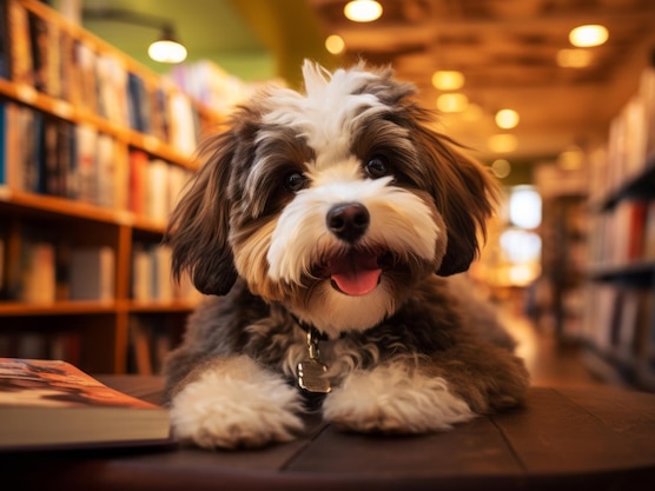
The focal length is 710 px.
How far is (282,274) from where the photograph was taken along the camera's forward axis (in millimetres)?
1322

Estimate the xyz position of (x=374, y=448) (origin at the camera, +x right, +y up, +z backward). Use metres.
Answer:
(0.07, -0.29, -1.01)

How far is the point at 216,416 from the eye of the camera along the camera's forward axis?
1.06 metres

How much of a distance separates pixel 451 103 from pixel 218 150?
25.0 feet

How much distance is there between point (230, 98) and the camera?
577cm

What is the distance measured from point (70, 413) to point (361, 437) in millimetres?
420

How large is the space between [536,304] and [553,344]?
3.89m

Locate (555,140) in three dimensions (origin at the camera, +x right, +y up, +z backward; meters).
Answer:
(4.37, 2.01, -13.54)

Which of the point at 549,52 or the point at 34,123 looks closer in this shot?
the point at 34,123

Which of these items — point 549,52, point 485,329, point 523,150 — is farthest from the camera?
point 523,150

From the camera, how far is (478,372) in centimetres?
138

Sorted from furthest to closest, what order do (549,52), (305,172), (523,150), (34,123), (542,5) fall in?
(523,150) > (549,52) > (542,5) > (34,123) > (305,172)

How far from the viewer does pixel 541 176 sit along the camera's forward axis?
10615 mm

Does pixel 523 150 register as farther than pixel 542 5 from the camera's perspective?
Yes

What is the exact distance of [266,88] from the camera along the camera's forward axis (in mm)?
1624

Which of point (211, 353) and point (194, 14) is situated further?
point (194, 14)

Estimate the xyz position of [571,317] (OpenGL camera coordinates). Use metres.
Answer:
(3.36, -0.99, -9.68)

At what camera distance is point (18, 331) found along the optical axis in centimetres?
399

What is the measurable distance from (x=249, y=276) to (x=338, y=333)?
0.22 meters

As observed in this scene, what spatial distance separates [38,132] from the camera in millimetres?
3383

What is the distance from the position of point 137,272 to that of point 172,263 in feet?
10.1

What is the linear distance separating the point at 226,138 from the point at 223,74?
172 inches

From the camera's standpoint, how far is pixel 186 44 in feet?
20.3
